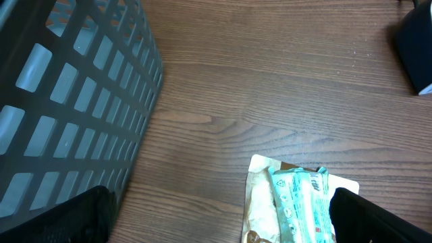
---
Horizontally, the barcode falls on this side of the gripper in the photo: right
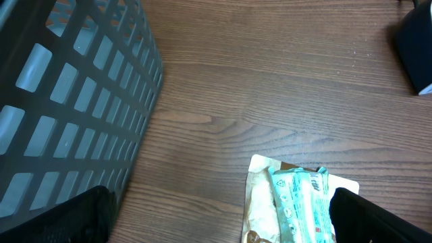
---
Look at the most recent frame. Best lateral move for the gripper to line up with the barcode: right.
